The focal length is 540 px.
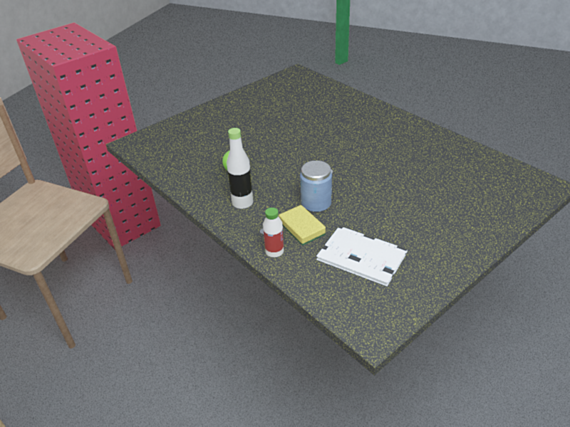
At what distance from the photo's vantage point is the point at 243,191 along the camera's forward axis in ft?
4.783

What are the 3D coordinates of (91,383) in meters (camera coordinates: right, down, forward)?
(-0.733, 0.647, 2.032)

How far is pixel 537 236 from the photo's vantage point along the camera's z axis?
2.551m

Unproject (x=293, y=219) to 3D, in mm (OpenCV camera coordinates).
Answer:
(21, 16, 1407)

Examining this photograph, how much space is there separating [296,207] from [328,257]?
7.66 inches

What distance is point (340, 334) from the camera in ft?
3.776

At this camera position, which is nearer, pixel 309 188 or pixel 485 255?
pixel 485 255

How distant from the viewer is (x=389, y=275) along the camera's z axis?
126.1 centimetres

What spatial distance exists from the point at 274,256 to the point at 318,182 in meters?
0.229

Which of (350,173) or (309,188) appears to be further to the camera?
(350,173)

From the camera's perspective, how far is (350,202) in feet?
4.902

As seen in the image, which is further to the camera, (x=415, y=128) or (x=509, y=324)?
(x=509, y=324)

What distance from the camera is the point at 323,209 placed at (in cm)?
146.3

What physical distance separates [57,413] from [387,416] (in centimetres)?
118.7

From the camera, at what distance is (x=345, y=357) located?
6.810 ft

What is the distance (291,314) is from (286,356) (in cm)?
20.9

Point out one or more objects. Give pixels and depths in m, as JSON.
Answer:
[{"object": "book", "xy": [363, 255], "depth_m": 1.314}, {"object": "sponge", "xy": [302, 225], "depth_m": 1.388}, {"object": "jar", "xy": [315, 186], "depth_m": 1.406}, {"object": "bottle", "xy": [273, 233], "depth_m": 1.290}]

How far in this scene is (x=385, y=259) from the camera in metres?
1.301
